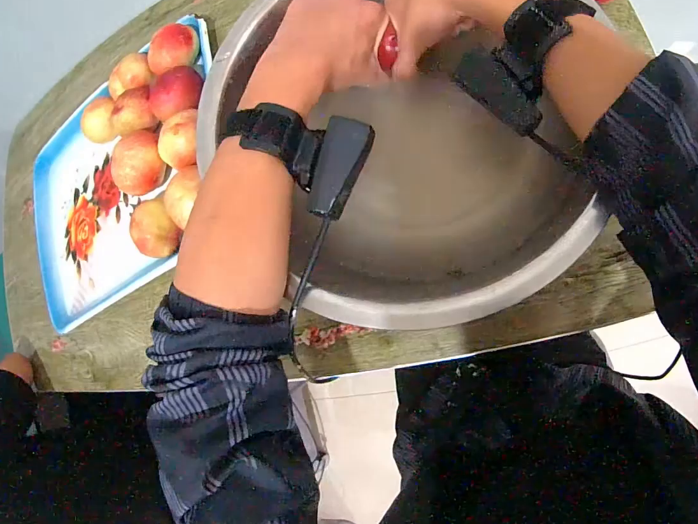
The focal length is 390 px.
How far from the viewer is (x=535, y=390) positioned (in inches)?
15.18

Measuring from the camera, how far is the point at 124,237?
0.47m

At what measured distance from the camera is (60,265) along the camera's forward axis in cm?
52.8

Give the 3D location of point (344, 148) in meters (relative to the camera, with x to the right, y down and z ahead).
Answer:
(-0.004, -0.077, 0.260)

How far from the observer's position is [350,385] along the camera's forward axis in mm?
1516

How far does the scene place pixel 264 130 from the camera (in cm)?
24.3

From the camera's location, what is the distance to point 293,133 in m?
0.25

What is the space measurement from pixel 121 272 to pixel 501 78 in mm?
499

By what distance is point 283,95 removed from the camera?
0.25 m

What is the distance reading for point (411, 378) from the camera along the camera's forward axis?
0.49 m

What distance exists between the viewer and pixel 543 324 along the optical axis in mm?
319

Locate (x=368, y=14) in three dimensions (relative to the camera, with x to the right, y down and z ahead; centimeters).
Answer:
(0.8, -20.3, 27.6)

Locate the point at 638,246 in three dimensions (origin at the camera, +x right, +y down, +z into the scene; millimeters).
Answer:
(168, -10, 184)
